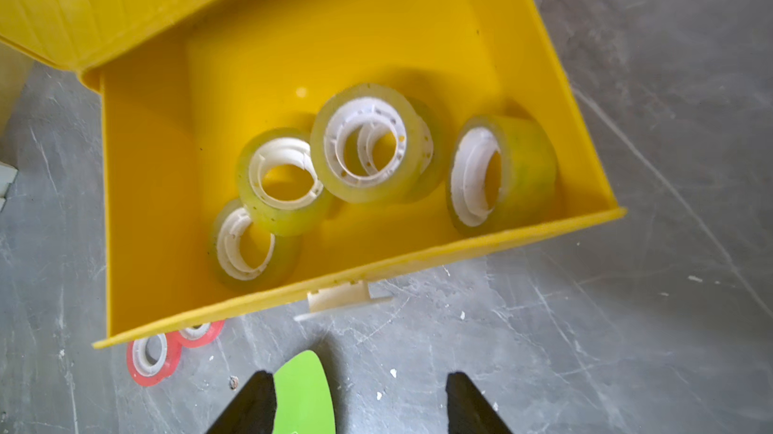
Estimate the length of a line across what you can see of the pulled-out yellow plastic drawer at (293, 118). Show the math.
True size ≈ 18.9 cm
Endpoints: (104, 165), (554, 54)
Size in pixels = √((554 - 104)² + (165 - 54)²) = 463 px
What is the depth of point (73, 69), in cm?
13.9
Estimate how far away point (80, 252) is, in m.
0.33
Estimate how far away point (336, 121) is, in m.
0.14
